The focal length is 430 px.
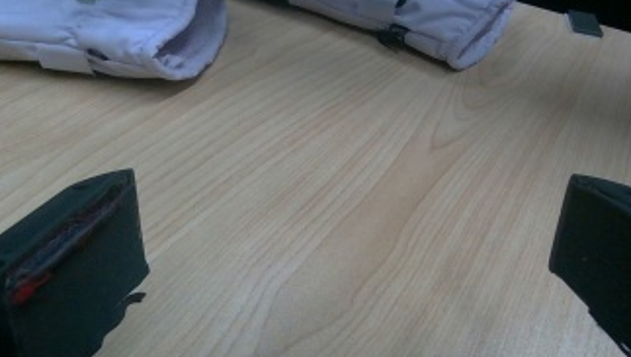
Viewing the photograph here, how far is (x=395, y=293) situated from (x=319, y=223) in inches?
1.54

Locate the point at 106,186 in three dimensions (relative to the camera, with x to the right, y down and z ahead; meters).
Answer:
(-0.039, 0.001, 0.077)

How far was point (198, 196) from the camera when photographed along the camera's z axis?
6.71 inches

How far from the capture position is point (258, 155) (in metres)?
0.19

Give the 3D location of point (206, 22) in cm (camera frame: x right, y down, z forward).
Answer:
(-6.5, -9.2, 24.8)

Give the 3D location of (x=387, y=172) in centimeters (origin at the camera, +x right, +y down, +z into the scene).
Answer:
(3.2, -0.3, 19.1)

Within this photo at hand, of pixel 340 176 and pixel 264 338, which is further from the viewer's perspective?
pixel 340 176

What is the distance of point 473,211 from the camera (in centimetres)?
17.8

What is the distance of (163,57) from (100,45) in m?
0.03

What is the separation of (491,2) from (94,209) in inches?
10.40

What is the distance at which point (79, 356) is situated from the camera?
0.07 m

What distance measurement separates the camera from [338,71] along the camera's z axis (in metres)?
0.26

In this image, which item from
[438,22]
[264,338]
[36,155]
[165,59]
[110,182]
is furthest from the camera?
[438,22]

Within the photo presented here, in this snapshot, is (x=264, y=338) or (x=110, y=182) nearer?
(x=110, y=182)

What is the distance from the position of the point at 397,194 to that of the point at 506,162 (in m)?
0.06

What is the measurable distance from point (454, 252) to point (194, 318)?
96 millimetres

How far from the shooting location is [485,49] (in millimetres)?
280

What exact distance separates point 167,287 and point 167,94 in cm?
12.0

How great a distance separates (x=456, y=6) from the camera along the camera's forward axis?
0.850ft

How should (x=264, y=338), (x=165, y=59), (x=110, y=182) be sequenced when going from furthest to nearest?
1. (x=165, y=59)
2. (x=264, y=338)
3. (x=110, y=182)

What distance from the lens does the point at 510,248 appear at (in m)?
0.17

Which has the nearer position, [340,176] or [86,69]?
[340,176]

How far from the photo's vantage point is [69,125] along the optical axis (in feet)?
0.64
